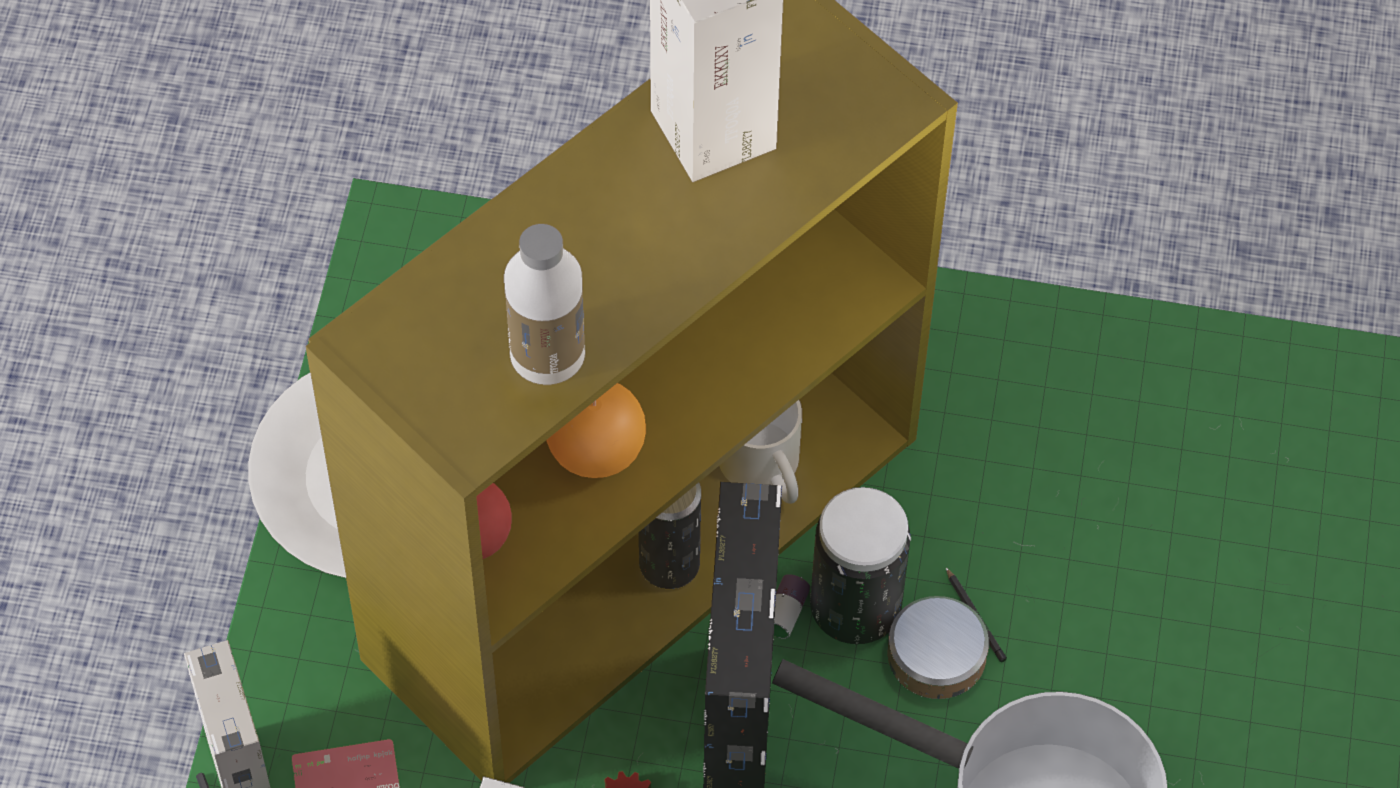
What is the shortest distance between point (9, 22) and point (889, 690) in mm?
1634

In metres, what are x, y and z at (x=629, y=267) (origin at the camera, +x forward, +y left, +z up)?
(2.549, 0.052, 0.094)

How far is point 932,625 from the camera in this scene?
2.940 meters

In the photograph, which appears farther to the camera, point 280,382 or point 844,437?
point 280,382

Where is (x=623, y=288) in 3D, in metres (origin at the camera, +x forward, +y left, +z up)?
(2.540, 0.056, 0.078)

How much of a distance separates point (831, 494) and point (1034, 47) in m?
1.168

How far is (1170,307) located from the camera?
3146 mm

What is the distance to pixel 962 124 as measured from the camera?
399.5 cm

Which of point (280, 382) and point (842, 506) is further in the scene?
point (280, 382)

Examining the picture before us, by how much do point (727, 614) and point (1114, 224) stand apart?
4.583ft

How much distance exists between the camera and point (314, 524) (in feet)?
9.896

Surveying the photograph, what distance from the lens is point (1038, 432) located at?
307.8 centimetres

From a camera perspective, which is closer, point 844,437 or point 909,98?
point 909,98

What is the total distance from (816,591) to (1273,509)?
1.401 feet

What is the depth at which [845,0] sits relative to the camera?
13.402 ft

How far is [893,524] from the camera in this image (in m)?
2.861

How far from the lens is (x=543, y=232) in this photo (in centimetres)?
238.9

